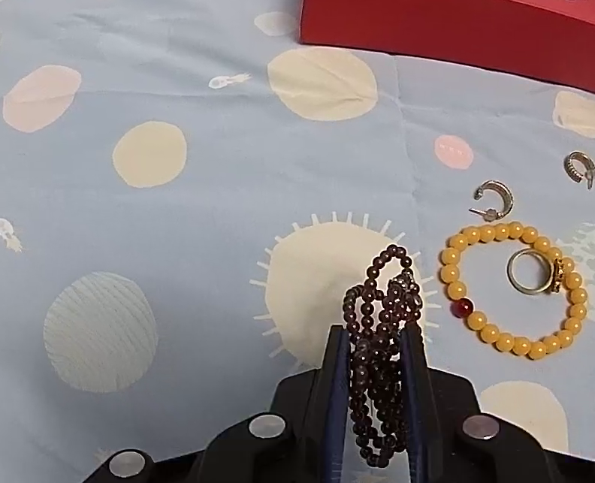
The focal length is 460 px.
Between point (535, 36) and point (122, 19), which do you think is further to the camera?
point (122, 19)

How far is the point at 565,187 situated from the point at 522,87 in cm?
6.4

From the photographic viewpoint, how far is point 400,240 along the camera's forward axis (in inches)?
7.24

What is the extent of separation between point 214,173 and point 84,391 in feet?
0.339

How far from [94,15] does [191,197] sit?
147 millimetres

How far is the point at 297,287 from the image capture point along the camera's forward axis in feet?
0.574

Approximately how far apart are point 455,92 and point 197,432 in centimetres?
19.6

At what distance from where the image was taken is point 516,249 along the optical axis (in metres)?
0.184

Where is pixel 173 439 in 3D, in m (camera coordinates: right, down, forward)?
(-0.046, 0.070, 0.150)

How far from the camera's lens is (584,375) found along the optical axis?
0.525ft

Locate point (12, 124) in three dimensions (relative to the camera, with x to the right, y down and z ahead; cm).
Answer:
(-15.0, -5.7, 20.1)

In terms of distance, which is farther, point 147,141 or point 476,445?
point 147,141

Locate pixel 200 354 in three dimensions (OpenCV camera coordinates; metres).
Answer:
(-0.036, 0.041, 0.163)

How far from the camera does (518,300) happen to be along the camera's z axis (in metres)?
0.174

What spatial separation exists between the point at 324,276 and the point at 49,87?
175 millimetres

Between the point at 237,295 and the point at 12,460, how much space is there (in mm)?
116

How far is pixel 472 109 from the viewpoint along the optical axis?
0.703 feet

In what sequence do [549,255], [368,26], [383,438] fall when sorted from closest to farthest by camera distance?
[383,438] < [549,255] < [368,26]

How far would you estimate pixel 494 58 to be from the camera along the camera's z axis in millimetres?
217

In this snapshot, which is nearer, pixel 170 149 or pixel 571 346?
pixel 571 346

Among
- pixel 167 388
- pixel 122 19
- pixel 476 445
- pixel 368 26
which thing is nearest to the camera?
pixel 476 445

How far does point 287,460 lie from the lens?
0.234 feet

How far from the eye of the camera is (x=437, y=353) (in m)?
0.165
